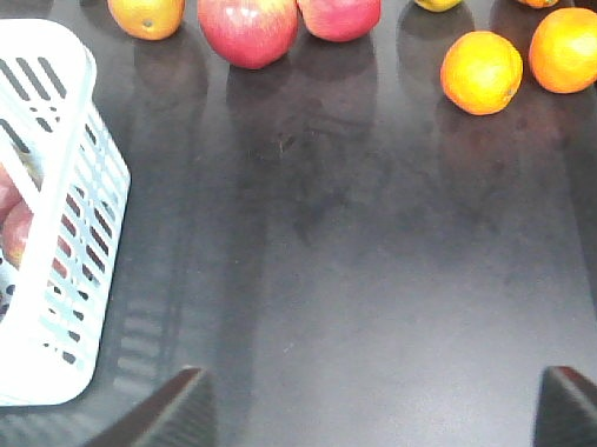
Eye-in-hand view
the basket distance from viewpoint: 39.3 cm
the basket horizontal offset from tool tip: left by 21.3 cm
